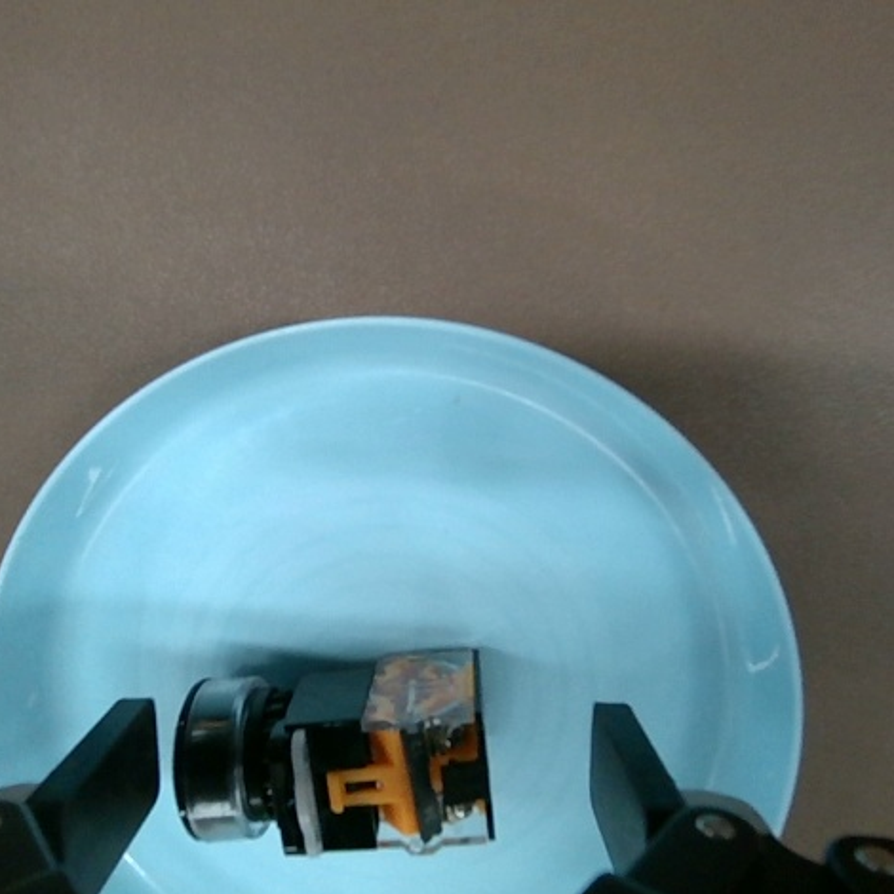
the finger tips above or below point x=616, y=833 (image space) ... Above.
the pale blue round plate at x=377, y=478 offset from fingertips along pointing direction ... 13 mm.
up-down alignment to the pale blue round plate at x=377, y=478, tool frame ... Up 58 mm.
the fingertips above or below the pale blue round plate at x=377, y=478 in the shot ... Below.
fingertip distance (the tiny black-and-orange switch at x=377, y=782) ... 13 mm.
